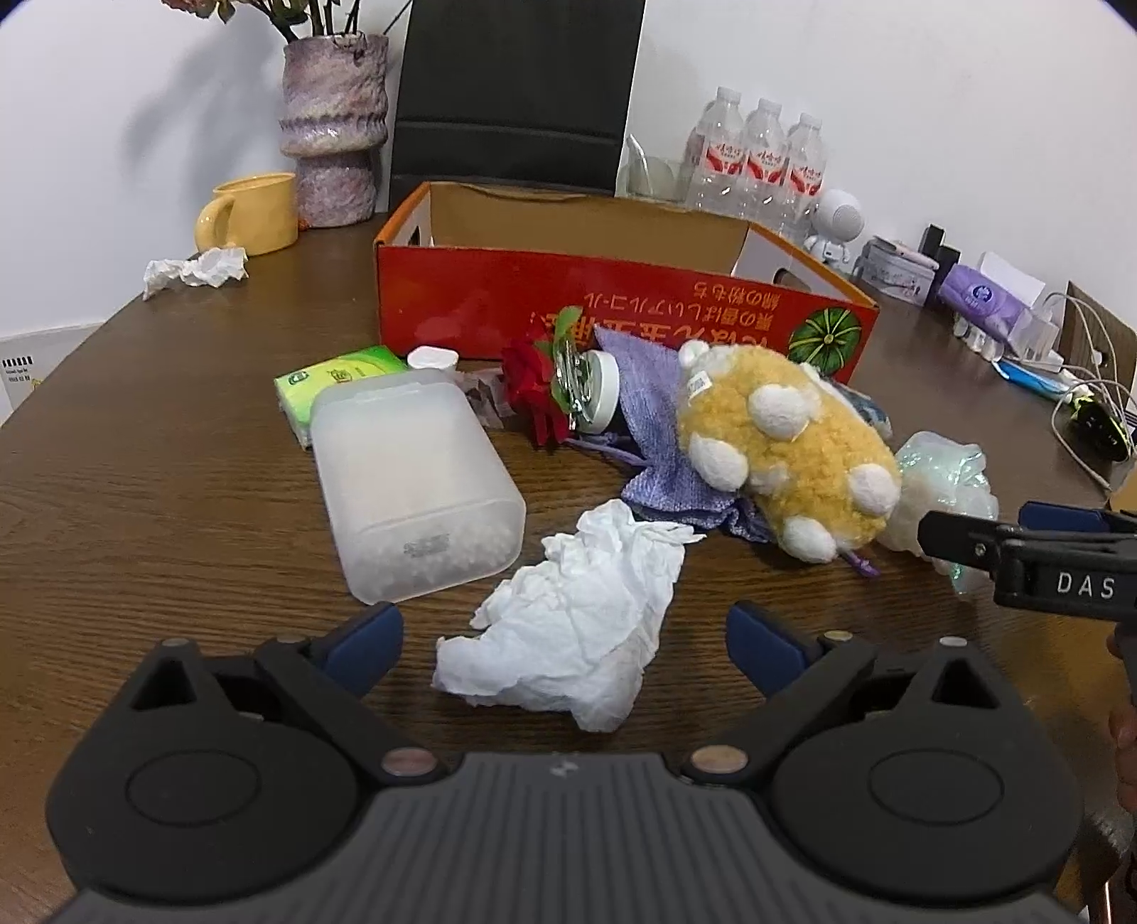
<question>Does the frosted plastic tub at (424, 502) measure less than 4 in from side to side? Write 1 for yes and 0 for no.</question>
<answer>1</answer>
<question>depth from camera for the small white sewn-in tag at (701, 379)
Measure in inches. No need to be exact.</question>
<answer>7 in</answer>
